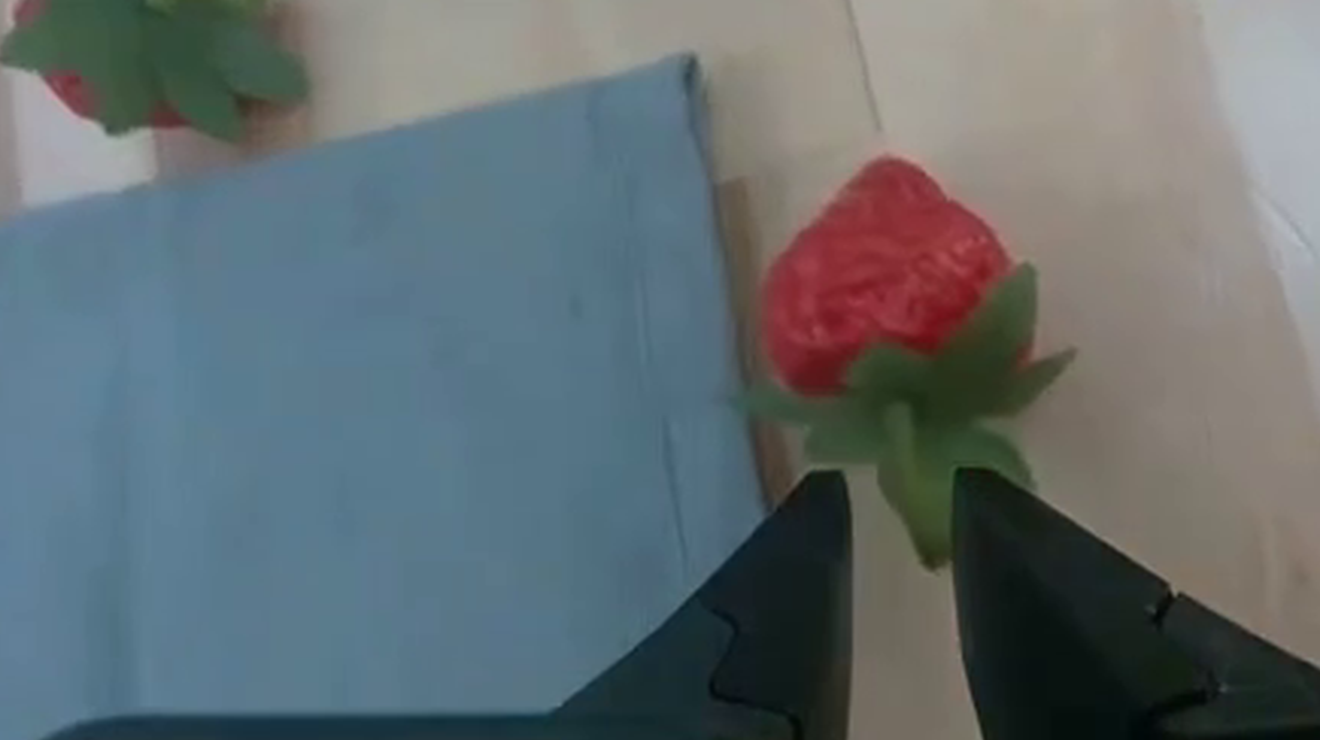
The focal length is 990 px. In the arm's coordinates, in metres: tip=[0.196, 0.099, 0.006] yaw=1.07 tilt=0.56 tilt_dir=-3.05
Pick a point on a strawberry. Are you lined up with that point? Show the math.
Strawberry: pixel (884, 268)
Spot straight below the gripper: (902, 501)
Error right in the picture ≈ 0.000 m
Error up in the picture ≈ 0.025 m
Picture right, in the arm's axes = (cos(yaw), sin(yaw)) = (cos(1.07), sin(1.07)) = (0.480, 0.877)
Picture up, in the arm's axes = (-sin(yaw), cos(yaw)) = (-0.877, 0.480)
Move = error right × picture right + error up × picture up = 0.000 × (0.480, 0.877) + 0.025 × (-0.877, 0.480) = (-0.022, 0.012) m
Goal = tip + move = (0.196, 0.099) + (-0.022, 0.012) = (0.174, 0.111) m
Length of the move = √((-0.022)² + 0.012²) = 0.025 m
Lined up (within 0.02 m)? 0.025 ≥ 0.02, so no
